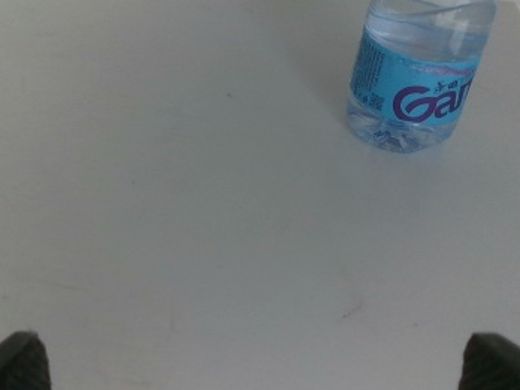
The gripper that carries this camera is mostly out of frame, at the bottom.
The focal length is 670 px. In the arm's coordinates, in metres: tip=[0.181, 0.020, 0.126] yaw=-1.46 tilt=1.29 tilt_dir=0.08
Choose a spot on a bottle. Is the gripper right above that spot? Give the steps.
Bottle: pixel (429, 17)
Spot straight below the gripper: below the picture
Offset right in the picture: about 0.101 m
Offset up in the picture: about 0.259 m
Picture right, in the arm's axes = (cos(yaw), sin(yaw)) = (cos(-1.46), sin(-1.46)) = (0.111, -0.994)
Picture up, in the arm's axes = (-sin(yaw), cos(yaw)) = (0.994, 0.111)
Move = offset right * picture right + offset up * picture up = 0.101 * (0.111, -0.994) + 0.259 * (0.994, 0.111) = (0.269, -0.072) m
Goal = tip + move = (0.181, 0.020) + (0.269, -0.072) = (0.450, -0.052) m
Length of the move = sqrt(0.269^2 + (-0.072)^2) = 0.278 m
Lined up (within 0.02 m)? 0.278 >= 0.02, so no
